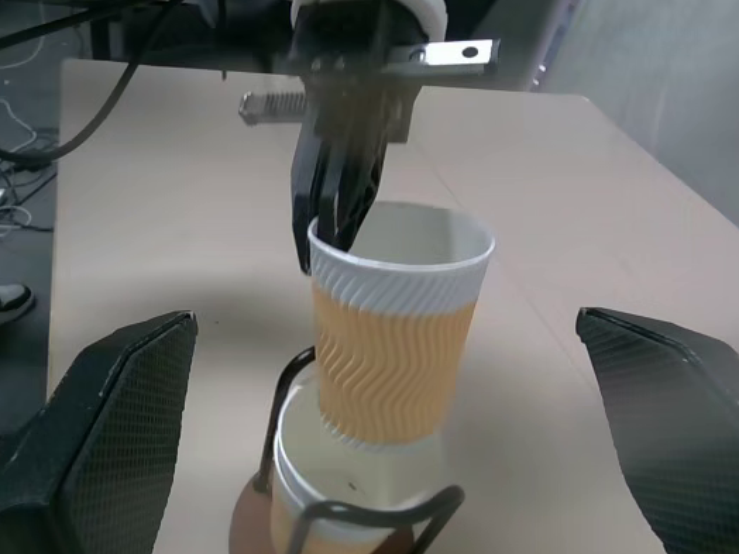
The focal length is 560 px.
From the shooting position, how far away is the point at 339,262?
7.09 inches

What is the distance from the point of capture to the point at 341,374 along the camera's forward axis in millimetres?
204

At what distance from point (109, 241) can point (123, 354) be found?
40.0 centimetres

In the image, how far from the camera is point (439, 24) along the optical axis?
8.41 inches

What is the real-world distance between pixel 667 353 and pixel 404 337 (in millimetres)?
113

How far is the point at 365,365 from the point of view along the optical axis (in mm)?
196

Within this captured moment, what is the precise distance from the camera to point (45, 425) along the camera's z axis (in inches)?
2.46

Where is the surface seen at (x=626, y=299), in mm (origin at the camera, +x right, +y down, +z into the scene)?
(243, 21, 542)

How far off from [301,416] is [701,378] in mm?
176

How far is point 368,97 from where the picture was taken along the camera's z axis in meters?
0.200

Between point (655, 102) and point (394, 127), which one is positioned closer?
point (394, 127)

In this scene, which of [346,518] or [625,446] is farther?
[346,518]

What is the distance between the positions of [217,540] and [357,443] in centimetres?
12.9

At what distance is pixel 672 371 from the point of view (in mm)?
79

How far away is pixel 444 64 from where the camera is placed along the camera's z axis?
7.27 inches

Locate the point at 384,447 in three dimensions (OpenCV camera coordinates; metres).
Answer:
(0.006, 0.067, 0.218)

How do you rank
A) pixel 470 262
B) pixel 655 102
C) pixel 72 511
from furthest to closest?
pixel 655 102 → pixel 470 262 → pixel 72 511

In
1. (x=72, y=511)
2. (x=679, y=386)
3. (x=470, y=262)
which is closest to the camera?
(x=72, y=511)

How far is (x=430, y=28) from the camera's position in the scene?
0.211m

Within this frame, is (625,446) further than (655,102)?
No

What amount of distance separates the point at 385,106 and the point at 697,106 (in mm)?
916

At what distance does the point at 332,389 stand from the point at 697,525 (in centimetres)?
14.9

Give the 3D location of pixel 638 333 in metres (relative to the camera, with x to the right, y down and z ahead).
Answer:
(0.041, 0.009, 0.087)
